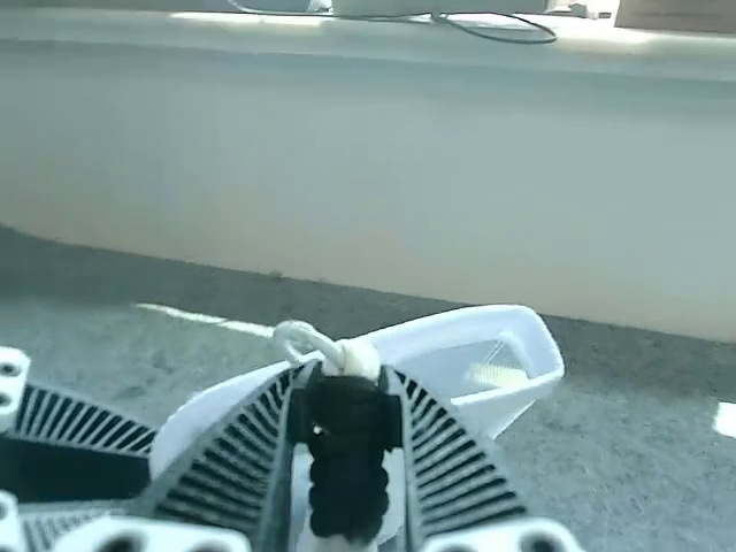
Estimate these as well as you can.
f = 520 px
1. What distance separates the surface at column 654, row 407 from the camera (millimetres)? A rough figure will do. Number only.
414
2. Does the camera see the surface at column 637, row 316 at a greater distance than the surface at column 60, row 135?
No
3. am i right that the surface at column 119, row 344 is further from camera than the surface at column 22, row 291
No
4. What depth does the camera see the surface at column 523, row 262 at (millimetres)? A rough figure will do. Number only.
509
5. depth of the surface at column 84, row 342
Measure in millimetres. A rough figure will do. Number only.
482
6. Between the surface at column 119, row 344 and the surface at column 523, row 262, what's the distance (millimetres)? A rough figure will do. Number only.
391
